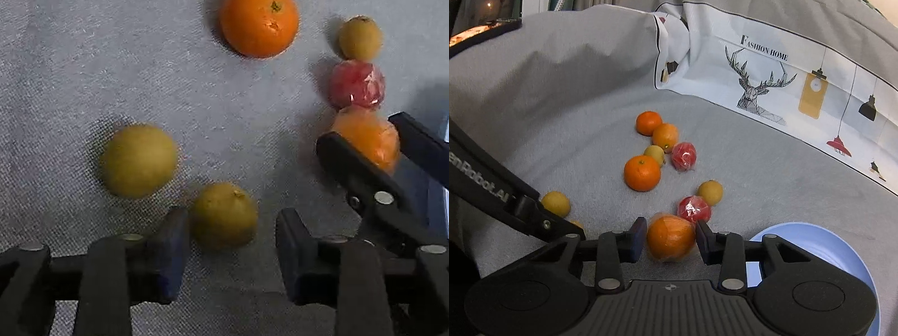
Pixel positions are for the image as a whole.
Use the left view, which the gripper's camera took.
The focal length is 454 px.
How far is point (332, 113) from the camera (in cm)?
24.3
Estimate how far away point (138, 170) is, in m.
0.163
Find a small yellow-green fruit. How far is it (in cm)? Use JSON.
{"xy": [223, 214], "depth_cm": 16.0}
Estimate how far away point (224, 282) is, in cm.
17.9
